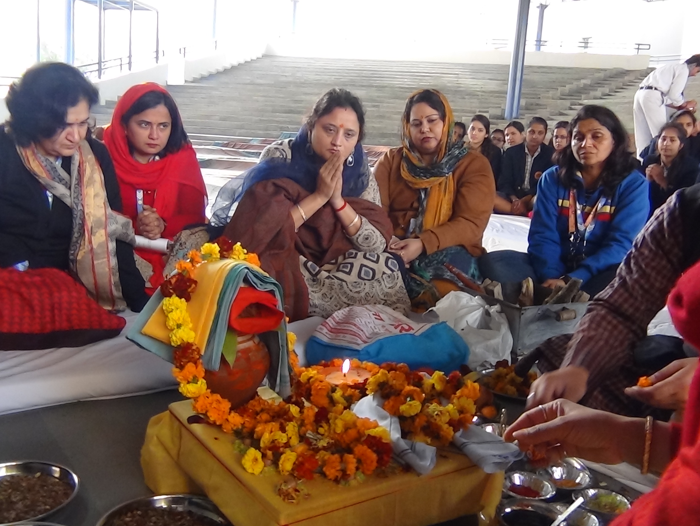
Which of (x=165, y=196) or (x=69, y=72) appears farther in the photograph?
(x=165, y=196)

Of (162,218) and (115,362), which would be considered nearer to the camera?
(115,362)

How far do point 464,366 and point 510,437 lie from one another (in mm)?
1080

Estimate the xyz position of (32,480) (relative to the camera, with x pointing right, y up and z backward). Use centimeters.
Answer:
(-77, -53, -171)

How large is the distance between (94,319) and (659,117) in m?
6.58

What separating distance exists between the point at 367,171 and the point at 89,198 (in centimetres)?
117

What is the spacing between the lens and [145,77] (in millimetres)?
13334

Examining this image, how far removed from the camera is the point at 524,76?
621 inches

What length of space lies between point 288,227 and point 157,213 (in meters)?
0.63

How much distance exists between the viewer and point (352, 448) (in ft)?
4.90

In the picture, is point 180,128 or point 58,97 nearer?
point 58,97

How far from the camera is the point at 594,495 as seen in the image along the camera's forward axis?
159 centimetres

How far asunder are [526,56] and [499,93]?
12.3 ft

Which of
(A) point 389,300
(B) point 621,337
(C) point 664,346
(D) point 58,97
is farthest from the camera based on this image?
(A) point 389,300

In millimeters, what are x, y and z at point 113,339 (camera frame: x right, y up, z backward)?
(-844, -273, -2519)

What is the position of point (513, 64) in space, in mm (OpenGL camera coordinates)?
(2735, 3318, -11978)

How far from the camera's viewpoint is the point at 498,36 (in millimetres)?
21162

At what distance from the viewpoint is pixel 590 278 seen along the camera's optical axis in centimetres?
306

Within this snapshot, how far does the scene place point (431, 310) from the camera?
115 inches

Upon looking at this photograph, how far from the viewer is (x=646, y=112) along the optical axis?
24.4 feet

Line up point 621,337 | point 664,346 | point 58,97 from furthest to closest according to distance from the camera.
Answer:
point 58,97 > point 664,346 > point 621,337

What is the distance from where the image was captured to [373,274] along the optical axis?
299 cm

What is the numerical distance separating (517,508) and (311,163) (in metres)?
1.78
